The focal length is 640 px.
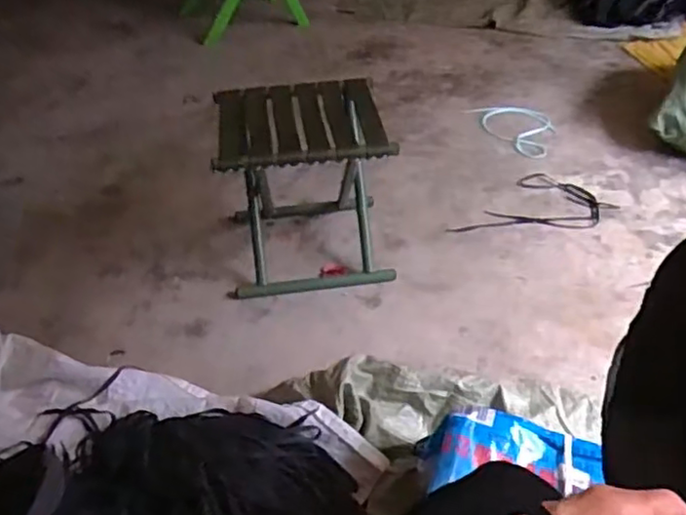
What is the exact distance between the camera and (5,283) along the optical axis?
1.330 metres

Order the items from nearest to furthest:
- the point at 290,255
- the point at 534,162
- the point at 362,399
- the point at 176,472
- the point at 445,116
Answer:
1. the point at 176,472
2. the point at 362,399
3. the point at 290,255
4. the point at 534,162
5. the point at 445,116

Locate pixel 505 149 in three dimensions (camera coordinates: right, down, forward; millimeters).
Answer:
(412, -273, 1613)

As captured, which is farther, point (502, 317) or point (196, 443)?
point (502, 317)

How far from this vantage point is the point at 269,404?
91.5cm

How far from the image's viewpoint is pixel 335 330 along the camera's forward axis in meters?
1.169

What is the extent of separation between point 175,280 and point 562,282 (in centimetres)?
76.3

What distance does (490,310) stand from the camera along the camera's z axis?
3.822ft

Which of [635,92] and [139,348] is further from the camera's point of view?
[635,92]

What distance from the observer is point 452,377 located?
3.016 feet

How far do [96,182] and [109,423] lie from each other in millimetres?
868

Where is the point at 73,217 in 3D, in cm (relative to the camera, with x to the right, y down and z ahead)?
(-65.4, -9.8, 154.2)

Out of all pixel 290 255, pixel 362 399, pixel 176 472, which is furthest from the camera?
pixel 290 255

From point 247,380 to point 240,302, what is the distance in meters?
0.160

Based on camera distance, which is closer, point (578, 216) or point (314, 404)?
point (314, 404)

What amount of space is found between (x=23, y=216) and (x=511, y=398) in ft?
4.001

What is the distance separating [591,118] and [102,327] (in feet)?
4.307

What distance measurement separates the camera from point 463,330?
1.130 meters

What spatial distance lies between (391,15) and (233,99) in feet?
4.224

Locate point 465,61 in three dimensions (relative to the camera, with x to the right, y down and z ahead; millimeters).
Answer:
(383, -612, 1992)

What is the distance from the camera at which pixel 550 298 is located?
1.197 metres

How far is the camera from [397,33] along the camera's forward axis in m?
2.155

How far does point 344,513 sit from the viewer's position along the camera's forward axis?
0.785 metres
